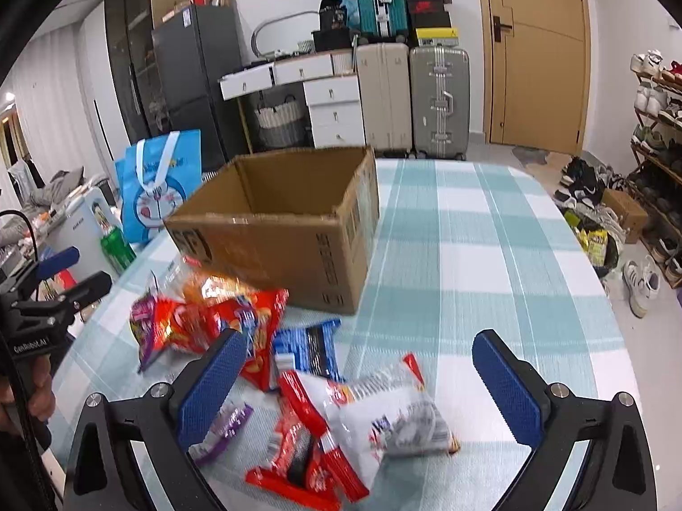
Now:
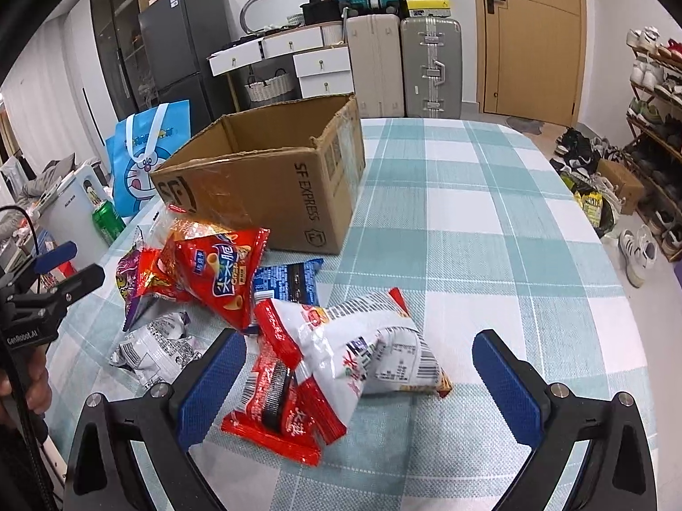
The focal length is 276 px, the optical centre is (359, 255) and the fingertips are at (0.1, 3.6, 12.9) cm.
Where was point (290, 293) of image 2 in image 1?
[310, 360]
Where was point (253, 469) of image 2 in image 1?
out of view
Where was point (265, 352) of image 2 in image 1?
[288, 413]
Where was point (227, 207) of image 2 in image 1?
[244, 263]
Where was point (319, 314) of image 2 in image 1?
[344, 393]
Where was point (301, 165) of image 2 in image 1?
[322, 236]
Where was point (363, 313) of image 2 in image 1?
[385, 392]
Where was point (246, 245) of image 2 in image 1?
[266, 308]
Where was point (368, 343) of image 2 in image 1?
[390, 422]
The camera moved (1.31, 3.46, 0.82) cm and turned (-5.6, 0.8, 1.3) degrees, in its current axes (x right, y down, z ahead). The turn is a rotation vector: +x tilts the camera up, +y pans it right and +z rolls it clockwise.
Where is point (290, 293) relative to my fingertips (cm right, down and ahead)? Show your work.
Match in image 1: (310, 360)
Lens distortion: too large to triangulate
Depth by eye ~ 21.1 cm
Right of the camera ~ -5.4 cm
Down from the camera ~ 3.0 cm
Offset = (right, down, depth) - fingertips = (-5.4, 3.0, 21.1) - (0.1, 3.6, 12.9) = (-5.5, -0.6, 8.2) cm
Between the fingers? no
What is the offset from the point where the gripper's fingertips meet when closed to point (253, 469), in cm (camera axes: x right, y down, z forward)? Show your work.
Match in image 1: out of view, so can't triangulate
Depth by eye ~ 13.7 cm
Right of the camera ~ -7.3 cm
Down from the camera ~ 14.8 cm
Offset = (right, down, depth) - fingertips = (-7.3, 14.8, 13.7) - (0.1, 3.6, 12.9) = (-7.4, 11.2, 0.8) cm
Between the fingers? no
